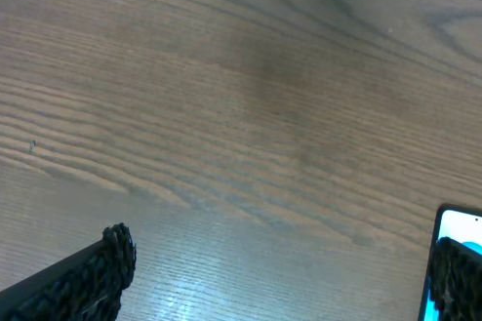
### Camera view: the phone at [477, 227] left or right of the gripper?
right

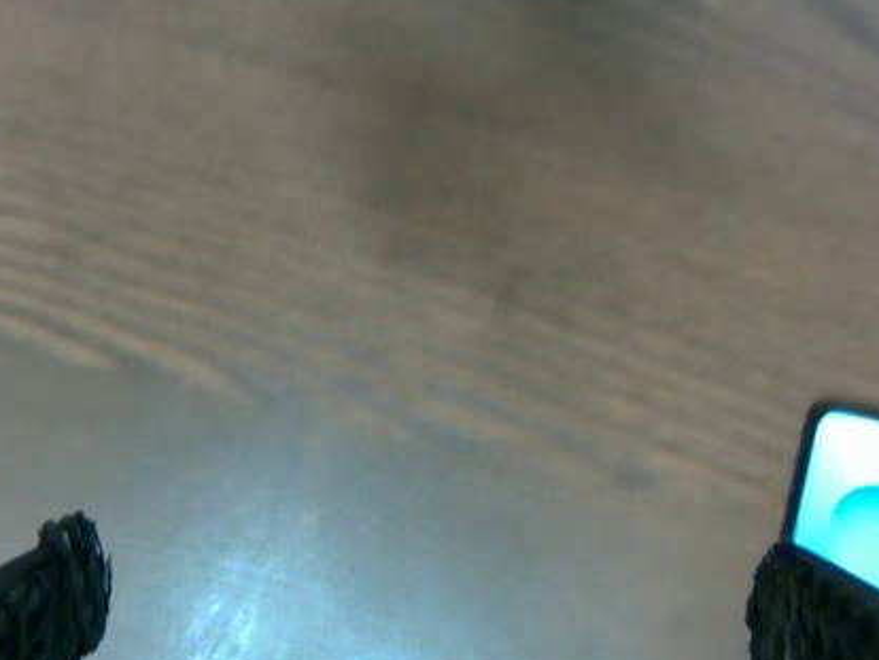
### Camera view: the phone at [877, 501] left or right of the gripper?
right

